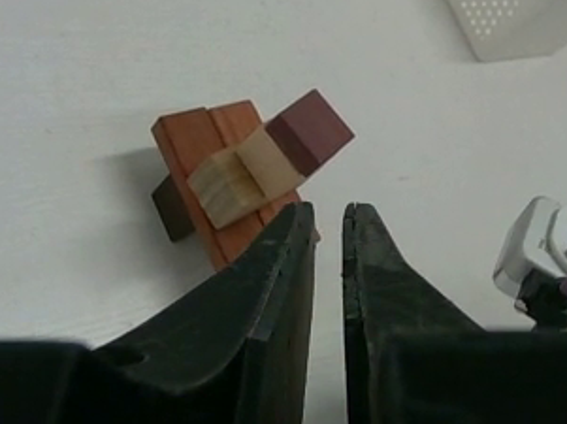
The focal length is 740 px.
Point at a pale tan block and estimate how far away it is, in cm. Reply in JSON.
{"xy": [268, 164], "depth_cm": 33.5}
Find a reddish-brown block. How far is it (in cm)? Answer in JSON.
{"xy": [309, 134], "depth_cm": 32.4}
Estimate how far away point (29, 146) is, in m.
0.367
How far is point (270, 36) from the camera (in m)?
0.497
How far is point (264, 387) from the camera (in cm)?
8.7
